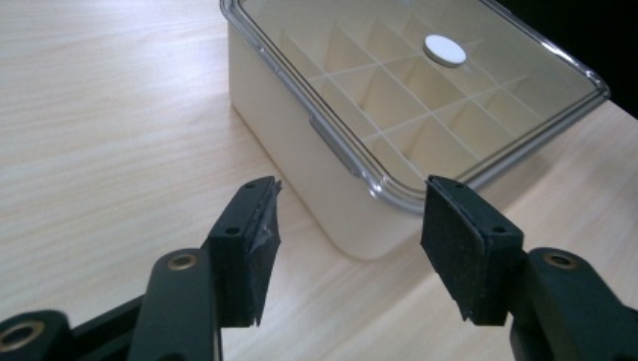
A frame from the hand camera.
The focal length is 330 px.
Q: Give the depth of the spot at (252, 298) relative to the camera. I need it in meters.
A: 0.075
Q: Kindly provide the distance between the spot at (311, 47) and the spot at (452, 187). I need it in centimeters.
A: 24.8
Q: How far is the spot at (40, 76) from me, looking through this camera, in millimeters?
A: 243
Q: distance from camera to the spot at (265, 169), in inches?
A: 9.7
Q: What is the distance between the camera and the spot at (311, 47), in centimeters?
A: 30.3
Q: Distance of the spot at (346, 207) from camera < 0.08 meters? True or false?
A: false
